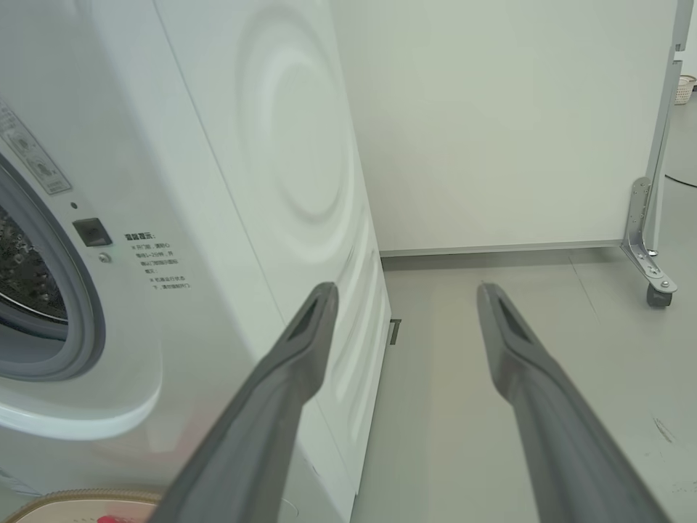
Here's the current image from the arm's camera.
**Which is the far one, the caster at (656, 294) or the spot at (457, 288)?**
the spot at (457, 288)

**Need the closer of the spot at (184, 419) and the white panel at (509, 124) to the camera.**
the spot at (184, 419)

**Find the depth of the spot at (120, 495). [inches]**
around 18in

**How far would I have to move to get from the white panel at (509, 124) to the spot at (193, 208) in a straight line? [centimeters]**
around 71cm

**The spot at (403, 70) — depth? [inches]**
around 29in

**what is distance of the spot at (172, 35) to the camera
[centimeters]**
around 24cm

